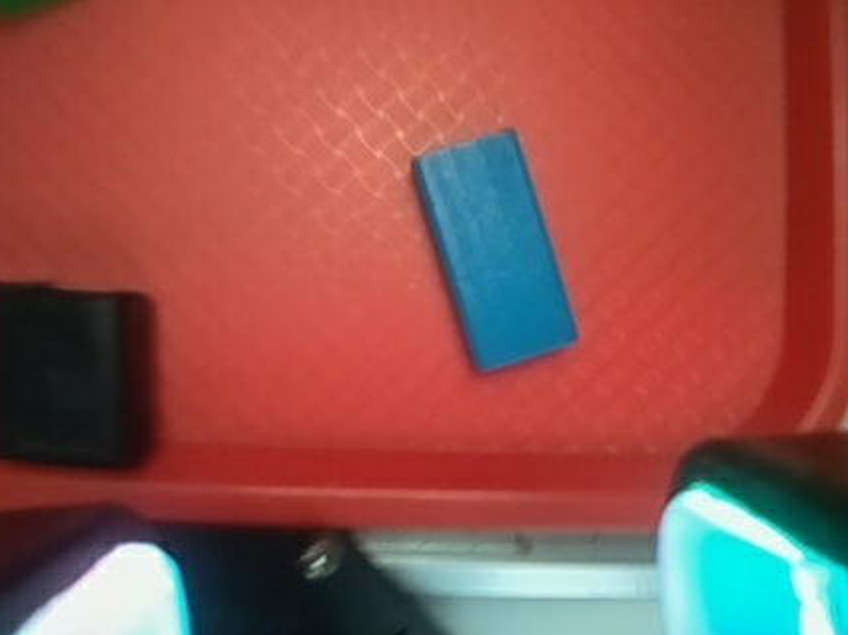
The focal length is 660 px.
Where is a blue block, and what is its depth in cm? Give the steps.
Location: (477, 186)
Opposite edges: (463, 145), (529, 359)
Apparent span = √((529 − 463)² + (359 − 145)²) = 224 px
Physical span ≈ 6.5 cm
Depth = focal length × physical span / apparent span = 660 × 6.5 / 224 = 19.2 cm
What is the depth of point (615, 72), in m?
0.205
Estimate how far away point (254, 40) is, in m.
0.199
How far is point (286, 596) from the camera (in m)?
0.169
